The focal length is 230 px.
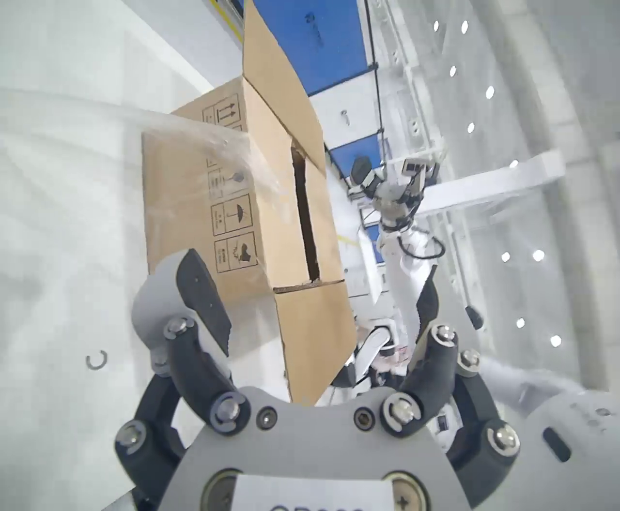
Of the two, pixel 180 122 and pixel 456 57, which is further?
pixel 456 57

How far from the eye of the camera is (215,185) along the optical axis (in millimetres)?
239

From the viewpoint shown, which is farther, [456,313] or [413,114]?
[413,114]

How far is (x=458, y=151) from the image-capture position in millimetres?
5934

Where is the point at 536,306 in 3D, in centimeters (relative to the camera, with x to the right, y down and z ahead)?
(511.0, 118.2, 507.7)

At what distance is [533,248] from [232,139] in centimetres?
689.2

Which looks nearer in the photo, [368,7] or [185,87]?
[185,87]

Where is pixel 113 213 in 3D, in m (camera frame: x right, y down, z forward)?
(-0.223, -0.046, 0.242)

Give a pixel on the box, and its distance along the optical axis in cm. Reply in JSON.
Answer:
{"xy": [232, 202], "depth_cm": 23.0}

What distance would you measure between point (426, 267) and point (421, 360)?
507mm

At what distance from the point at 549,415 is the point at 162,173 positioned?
2.266 feet

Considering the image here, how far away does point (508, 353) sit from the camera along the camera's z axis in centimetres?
553.9

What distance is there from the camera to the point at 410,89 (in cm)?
535.4

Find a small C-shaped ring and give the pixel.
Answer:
[97,360]

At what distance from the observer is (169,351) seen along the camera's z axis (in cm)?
7.2

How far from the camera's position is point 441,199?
5.668 m

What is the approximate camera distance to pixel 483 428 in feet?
0.204

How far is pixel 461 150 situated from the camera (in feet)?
19.383

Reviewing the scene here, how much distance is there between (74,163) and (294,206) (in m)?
0.234
